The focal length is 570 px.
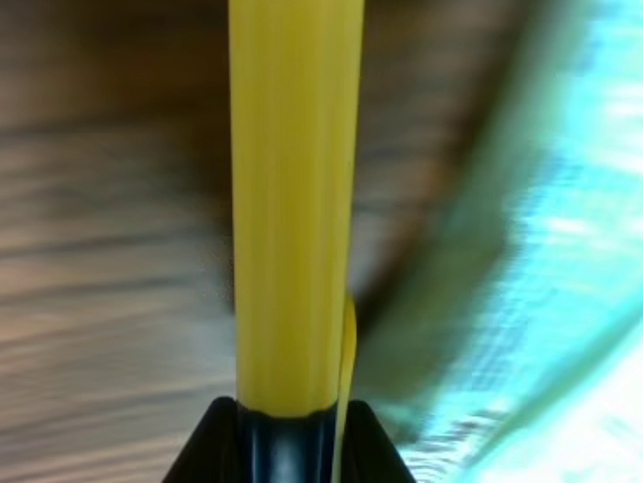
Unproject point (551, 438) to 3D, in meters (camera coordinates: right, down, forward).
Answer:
(0.054, 0.046, 0.137)

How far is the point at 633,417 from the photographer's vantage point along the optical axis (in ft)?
0.45

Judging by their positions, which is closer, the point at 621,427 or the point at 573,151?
the point at 573,151

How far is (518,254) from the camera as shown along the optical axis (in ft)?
0.36

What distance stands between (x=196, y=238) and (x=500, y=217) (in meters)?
0.06

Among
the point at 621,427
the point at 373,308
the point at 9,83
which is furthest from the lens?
the point at 621,427

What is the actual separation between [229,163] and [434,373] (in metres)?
0.06

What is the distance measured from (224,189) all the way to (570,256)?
6.6cm

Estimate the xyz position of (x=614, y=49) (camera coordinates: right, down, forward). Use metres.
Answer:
(0.046, -0.030, 0.089)

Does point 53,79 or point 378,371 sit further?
point 378,371

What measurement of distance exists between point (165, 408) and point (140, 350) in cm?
1.7

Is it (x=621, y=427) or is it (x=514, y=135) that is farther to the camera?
(x=621, y=427)

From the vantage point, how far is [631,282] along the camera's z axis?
0.375 ft

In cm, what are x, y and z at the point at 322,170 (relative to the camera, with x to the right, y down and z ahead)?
(0.0, -0.8, 6.3)

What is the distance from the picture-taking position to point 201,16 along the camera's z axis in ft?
0.27

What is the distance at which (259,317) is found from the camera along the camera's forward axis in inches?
2.74

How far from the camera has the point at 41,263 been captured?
0.330 feet

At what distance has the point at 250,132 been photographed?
0.06m

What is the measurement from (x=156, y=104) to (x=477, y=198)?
5.7cm

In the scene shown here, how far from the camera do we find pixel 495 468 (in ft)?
0.46

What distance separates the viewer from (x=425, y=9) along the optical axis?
83 mm

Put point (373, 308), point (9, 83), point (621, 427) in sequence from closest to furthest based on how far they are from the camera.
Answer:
1. point (9, 83)
2. point (373, 308)
3. point (621, 427)
